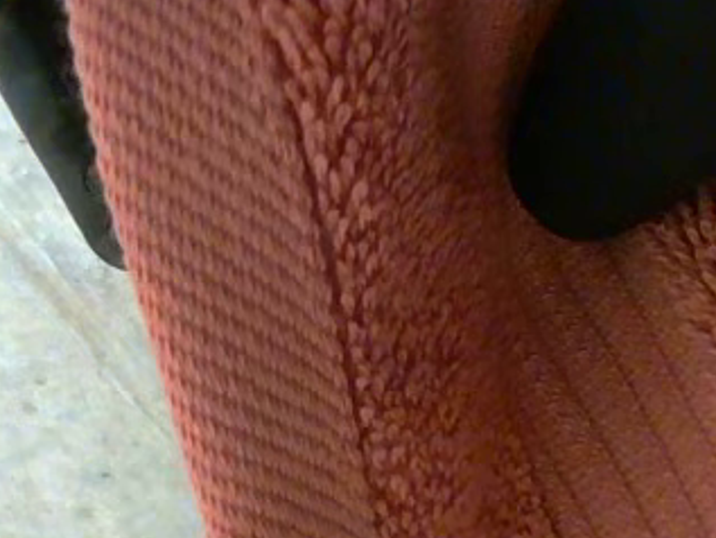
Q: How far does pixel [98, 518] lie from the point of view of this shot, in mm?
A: Maybe 696 millimetres.
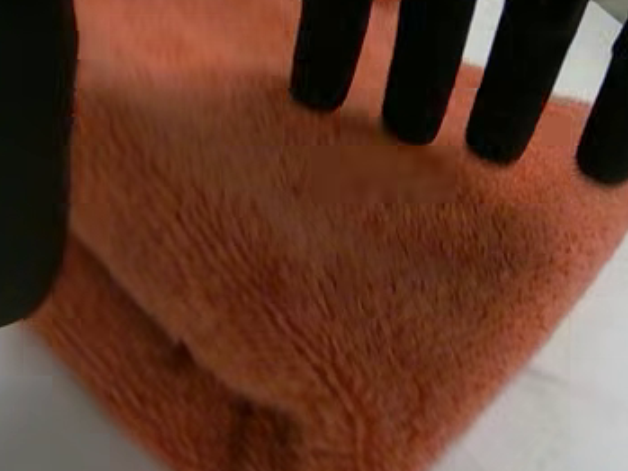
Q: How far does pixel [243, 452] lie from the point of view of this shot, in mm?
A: Maybe 123 millimetres.
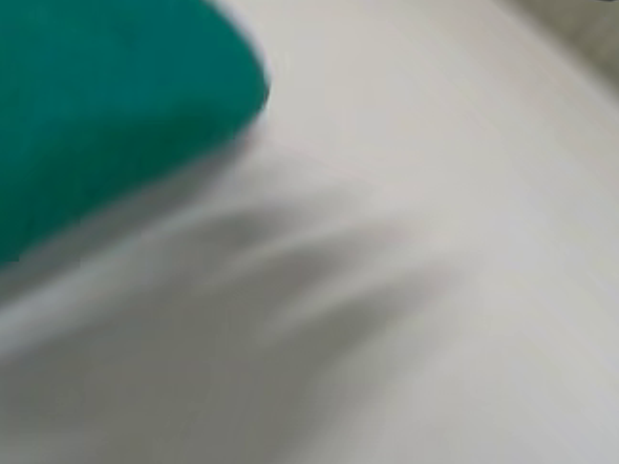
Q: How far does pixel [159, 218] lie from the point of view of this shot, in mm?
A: Maybe 240 millimetres.
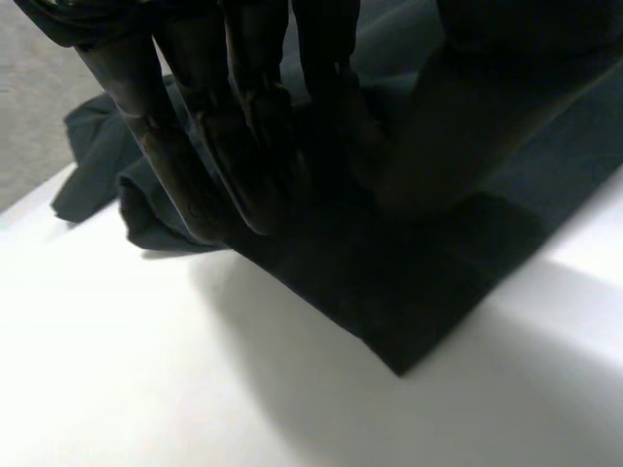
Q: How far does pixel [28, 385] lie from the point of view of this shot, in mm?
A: Maybe 179 millimetres.
